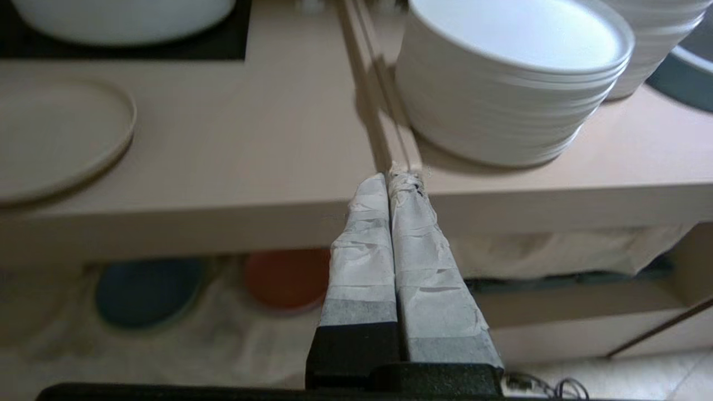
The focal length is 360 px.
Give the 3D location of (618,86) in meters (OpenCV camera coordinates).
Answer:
(0.377, -0.168, 0.516)

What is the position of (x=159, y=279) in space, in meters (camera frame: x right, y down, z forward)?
(-0.408, 0.159, 0.725)

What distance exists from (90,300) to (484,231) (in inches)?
29.27

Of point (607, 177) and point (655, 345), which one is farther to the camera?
point (655, 345)

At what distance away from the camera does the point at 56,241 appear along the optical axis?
342 mm

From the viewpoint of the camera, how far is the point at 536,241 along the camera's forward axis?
2.314 feet

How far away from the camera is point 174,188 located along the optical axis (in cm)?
34.9

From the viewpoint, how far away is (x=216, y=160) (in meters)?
0.378

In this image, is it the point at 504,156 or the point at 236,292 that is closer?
the point at 504,156

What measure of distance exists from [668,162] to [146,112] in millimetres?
647

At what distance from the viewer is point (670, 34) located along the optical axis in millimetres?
455

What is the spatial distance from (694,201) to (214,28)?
0.724m

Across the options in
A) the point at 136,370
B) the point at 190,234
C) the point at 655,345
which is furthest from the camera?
the point at 655,345

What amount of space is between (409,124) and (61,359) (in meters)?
0.741

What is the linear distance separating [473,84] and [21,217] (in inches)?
16.87

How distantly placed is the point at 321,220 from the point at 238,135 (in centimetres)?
14.1

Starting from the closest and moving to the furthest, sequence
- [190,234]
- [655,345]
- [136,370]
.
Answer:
[190,234] → [136,370] → [655,345]

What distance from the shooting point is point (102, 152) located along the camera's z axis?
1.210 ft

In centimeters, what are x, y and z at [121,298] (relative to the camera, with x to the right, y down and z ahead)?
(-46.7, 19.0, 69.4)

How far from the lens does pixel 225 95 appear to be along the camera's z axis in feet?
1.484

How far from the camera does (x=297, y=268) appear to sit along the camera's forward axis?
755 mm

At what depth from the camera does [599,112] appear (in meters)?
0.514
